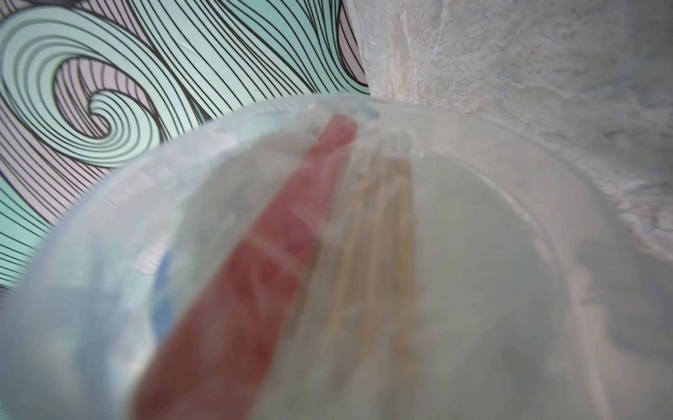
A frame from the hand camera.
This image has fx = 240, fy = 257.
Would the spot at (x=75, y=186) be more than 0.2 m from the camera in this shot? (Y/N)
Y

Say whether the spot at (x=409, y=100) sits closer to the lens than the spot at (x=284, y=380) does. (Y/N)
N

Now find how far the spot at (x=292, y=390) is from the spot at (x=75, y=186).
approx. 0.455 m

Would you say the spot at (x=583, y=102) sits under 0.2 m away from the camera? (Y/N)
Y

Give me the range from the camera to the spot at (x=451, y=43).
approx. 0.146 m

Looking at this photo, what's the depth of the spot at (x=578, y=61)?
approx. 0.087 m

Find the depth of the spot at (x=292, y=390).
approx. 0.083 m

